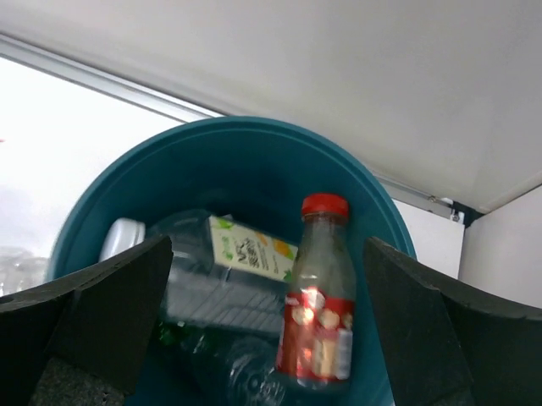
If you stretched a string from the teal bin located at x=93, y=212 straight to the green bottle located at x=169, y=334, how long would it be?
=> 13.3 cm
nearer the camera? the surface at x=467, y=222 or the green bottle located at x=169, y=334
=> the green bottle located at x=169, y=334
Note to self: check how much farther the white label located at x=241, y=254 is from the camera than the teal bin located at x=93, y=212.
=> 3.6 cm
